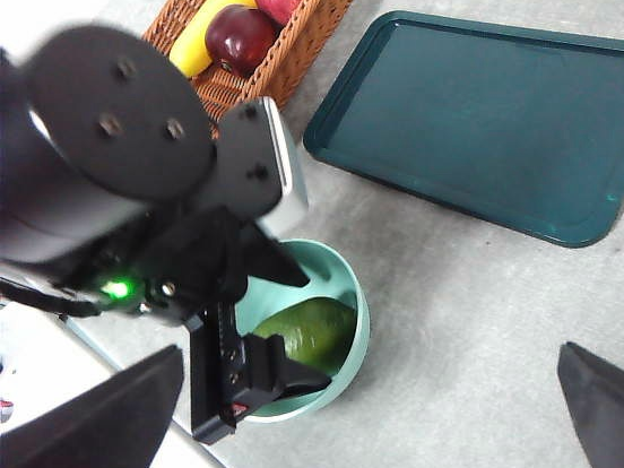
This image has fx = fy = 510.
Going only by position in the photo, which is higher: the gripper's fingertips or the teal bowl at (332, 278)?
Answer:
the teal bowl at (332, 278)
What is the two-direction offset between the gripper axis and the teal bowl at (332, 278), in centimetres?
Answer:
2.7 cm left, 8.6 cm down
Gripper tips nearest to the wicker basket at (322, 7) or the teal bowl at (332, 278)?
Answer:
the teal bowl
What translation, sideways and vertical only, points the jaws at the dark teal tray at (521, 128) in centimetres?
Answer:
11.2 cm right, 1.0 cm up
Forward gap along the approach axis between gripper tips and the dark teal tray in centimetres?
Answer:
~27.8 cm
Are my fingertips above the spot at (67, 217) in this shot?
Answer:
no
